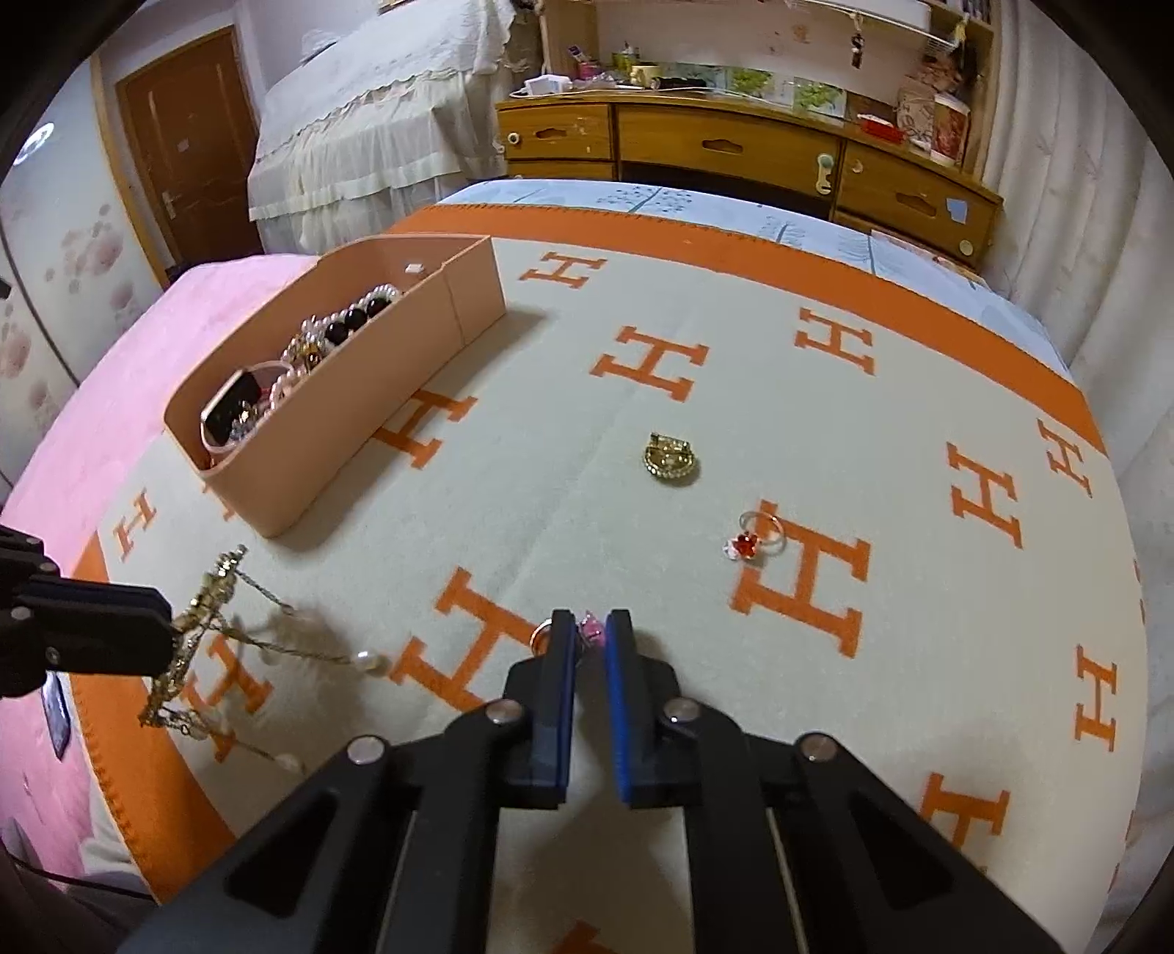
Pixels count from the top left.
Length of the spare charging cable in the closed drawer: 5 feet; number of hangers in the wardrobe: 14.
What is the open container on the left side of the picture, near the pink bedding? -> It is a peach-coloured box with jewellery inside.
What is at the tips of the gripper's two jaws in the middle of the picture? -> A ring with a pink stone
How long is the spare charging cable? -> 5 feet
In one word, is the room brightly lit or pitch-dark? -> Bright
